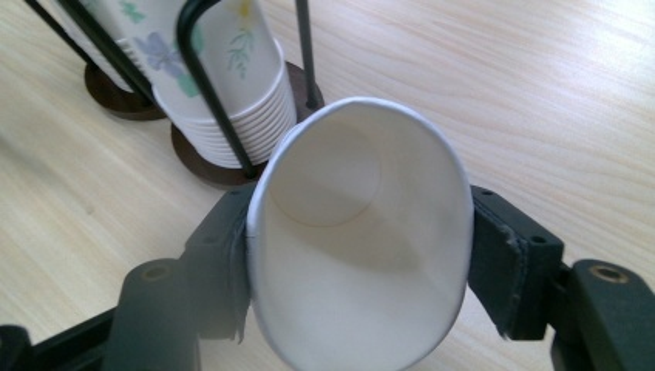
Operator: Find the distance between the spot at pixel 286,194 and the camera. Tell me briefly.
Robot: Roughly 14.0 centimeters from the viewpoint.
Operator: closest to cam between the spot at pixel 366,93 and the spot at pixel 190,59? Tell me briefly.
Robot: The spot at pixel 190,59.
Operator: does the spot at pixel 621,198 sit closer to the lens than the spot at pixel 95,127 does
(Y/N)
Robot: Y
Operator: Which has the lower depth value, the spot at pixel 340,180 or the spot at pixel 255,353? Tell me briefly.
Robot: Going with the spot at pixel 340,180.
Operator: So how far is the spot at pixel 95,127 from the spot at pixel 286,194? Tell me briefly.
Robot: Roughly 19.6 centimeters in a straight line.
